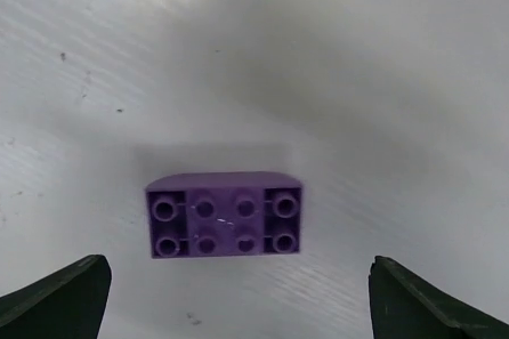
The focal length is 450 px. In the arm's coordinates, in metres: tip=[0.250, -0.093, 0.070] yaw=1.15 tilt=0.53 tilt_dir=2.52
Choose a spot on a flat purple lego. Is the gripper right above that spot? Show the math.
Flat purple lego: at (225, 220)
Spot straight below the gripper: (220, 228)
Gap right in the picture: about 0.002 m
Gap up in the picture: about 0.003 m
Picture right, in the arm's axes = (cos(yaw), sin(yaw)) = (cos(1.15), sin(1.15)) = (0.408, 0.913)
Picture up, in the arm's axes = (-sin(yaw), cos(yaw)) = (-0.913, 0.408)
Move = gap right * picture right + gap up * picture up = 0.002 * (0.408, 0.913) + 0.003 * (-0.913, 0.408) = (-0.002, 0.003) m
Goal = tip + move = (0.250, -0.093) + (-0.002, 0.003) = (0.248, -0.090) m
Distance to move = sqrt((-0.002)^2 + 0.003^2) = 0.004 m
Lined up (within 0.02 m)? 0.004 < 0.02, so yes
